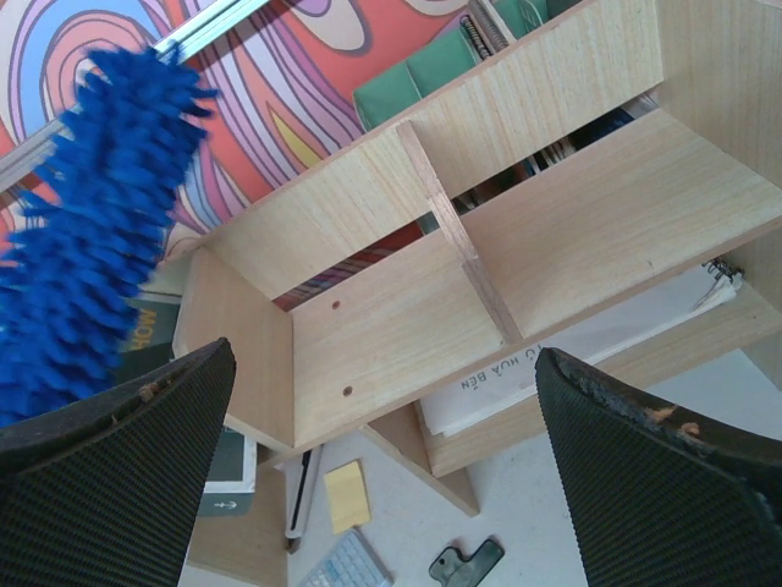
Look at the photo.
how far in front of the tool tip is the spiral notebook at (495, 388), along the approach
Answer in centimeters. 13.7 centimeters.
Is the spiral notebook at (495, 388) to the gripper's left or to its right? Right.
